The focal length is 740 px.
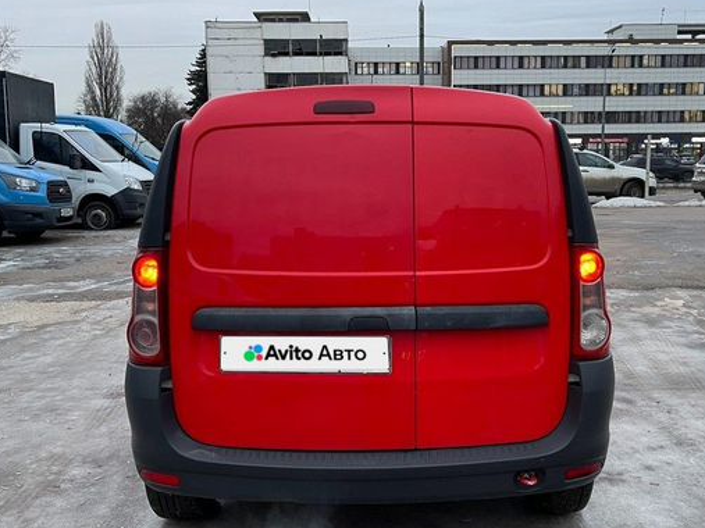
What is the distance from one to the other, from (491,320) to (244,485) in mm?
1085

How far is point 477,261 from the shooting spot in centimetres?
263

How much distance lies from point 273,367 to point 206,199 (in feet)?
2.16

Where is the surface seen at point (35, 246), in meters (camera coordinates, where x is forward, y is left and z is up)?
(13.69, 5.78, 0.32)

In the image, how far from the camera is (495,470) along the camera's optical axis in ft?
8.69

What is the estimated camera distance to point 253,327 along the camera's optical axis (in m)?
2.65

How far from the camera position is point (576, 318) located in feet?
8.99

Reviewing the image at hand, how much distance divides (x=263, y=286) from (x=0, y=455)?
2384 millimetres

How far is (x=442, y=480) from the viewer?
2.63 meters

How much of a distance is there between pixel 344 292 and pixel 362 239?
0.20 meters

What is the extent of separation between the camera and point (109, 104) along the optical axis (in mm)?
65134

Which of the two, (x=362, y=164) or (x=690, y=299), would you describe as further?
(x=690, y=299)

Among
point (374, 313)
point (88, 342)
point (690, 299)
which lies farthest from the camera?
point (690, 299)

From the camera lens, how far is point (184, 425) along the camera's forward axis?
9.16 feet

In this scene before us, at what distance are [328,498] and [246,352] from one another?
605 millimetres

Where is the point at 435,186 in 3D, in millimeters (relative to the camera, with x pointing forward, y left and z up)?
(2630, -299, 276)

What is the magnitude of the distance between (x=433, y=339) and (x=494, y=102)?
0.92 meters

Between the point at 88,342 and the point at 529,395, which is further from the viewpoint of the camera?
the point at 88,342

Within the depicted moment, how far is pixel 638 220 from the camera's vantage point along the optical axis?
16827 mm

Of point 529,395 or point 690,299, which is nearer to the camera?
point 529,395

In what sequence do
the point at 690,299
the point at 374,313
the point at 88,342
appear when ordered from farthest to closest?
the point at 690,299
the point at 88,342
the point at 374,313

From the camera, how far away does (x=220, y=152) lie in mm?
2706

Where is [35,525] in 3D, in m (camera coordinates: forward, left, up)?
(3.31, 1.40, -1.16)
